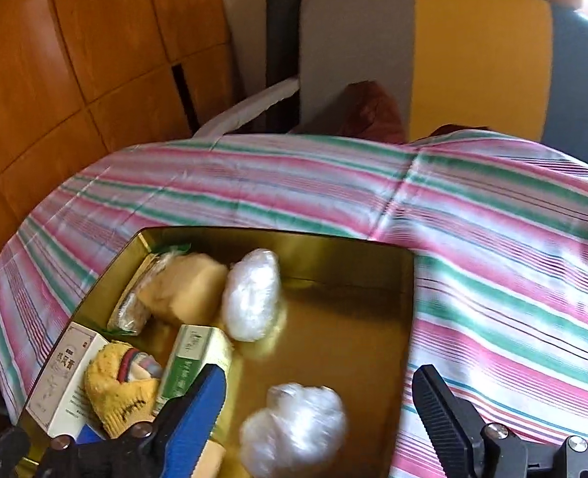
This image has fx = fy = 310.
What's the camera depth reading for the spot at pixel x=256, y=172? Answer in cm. 43cm.
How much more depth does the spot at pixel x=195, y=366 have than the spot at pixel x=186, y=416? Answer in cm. 10cm.
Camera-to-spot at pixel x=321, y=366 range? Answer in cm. 21cm.
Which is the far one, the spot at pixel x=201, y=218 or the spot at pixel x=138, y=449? The spot at pixel x=201, y=218.
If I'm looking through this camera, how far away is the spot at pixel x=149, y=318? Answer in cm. 25cm.
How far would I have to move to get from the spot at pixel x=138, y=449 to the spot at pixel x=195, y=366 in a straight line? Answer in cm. 13cm.
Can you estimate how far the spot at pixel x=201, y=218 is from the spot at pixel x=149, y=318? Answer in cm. 16cm.
